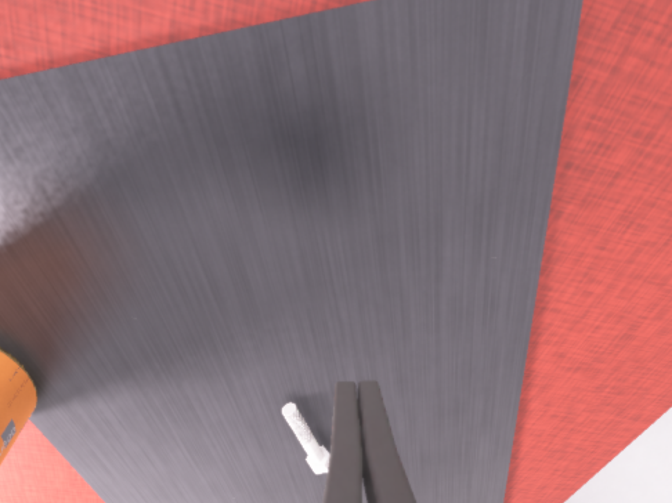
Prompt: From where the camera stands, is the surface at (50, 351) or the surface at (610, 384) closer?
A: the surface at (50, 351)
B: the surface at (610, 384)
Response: A: the surface at (50, 351)

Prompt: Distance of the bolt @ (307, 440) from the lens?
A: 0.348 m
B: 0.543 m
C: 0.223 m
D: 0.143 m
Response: C: 0.223 m

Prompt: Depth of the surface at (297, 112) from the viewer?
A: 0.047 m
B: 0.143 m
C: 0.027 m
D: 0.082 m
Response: B: 0.143 m

